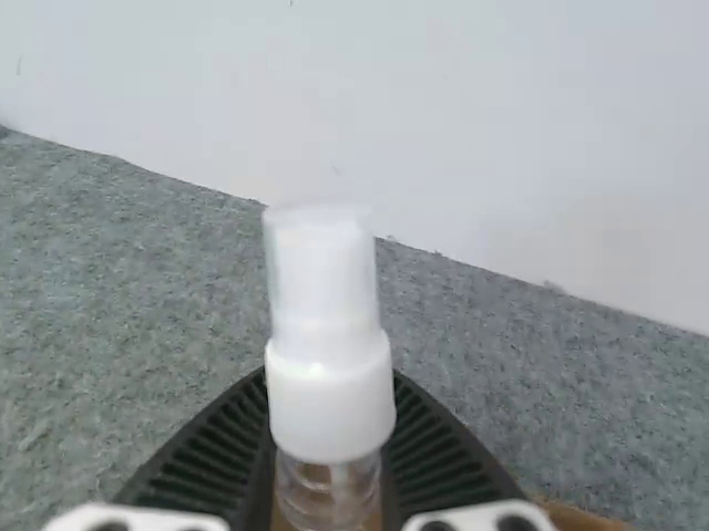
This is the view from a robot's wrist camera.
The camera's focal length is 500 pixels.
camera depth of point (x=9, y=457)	9.3 in
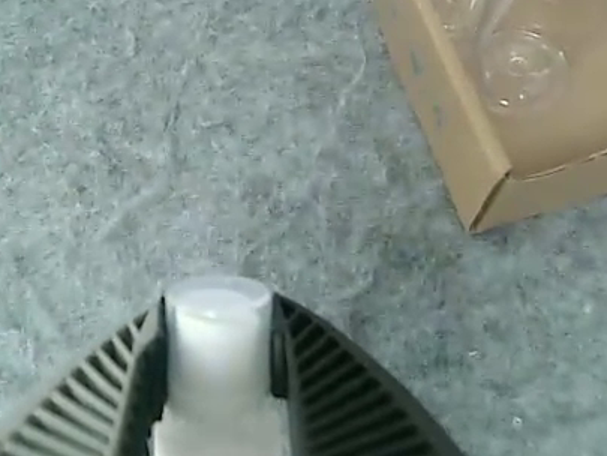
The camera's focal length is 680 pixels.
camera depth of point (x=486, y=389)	9.8 in
